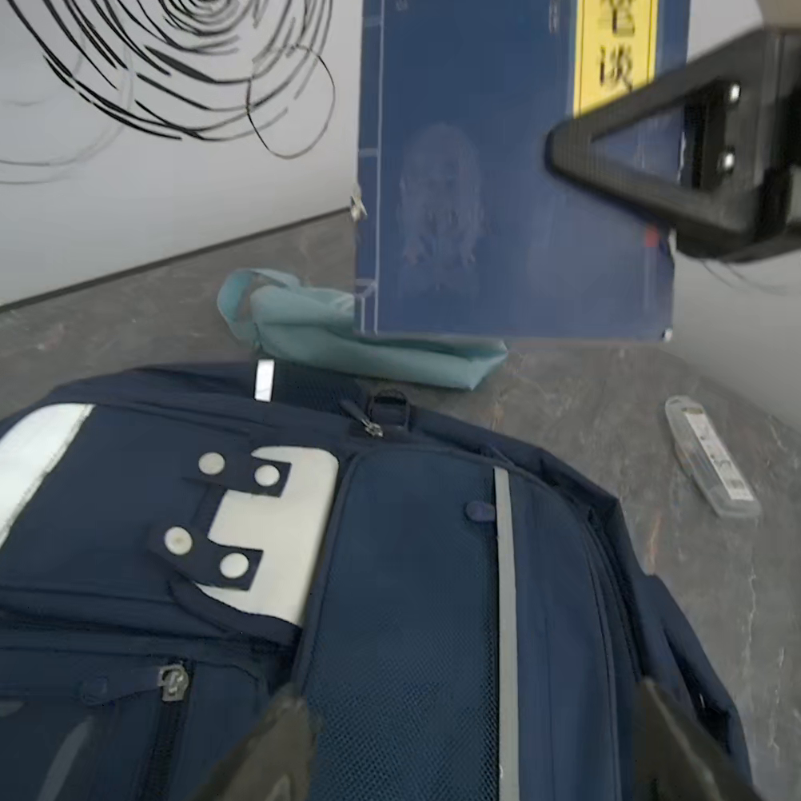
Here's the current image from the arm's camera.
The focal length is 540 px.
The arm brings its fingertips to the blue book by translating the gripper 23 millimeters right, 120 millimeters up and 188 millimeters forward.
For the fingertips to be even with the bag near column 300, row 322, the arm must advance 387 millimeters.
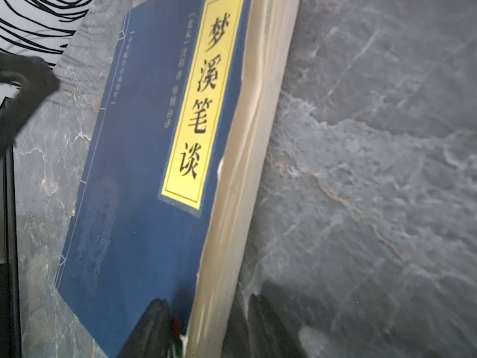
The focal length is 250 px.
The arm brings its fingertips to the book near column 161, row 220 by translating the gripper 20 millimeters left, 14 millimeters up and 31 millimeters forward.
